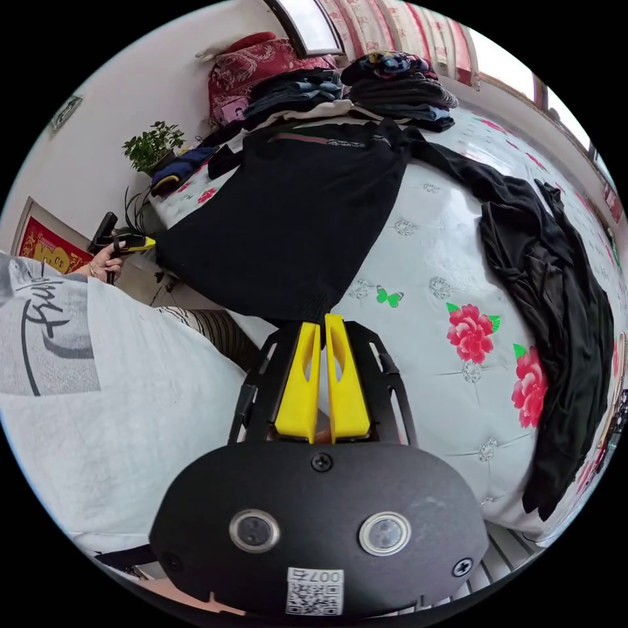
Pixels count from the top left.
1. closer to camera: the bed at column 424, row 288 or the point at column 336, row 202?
bed at column 424, row 288
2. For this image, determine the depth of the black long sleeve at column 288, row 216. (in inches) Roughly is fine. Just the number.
13
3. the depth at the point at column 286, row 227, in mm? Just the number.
332
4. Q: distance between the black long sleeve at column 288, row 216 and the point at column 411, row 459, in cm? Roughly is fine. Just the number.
40
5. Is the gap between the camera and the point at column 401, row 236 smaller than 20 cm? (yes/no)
no
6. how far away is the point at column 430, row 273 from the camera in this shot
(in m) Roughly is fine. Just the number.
0.25
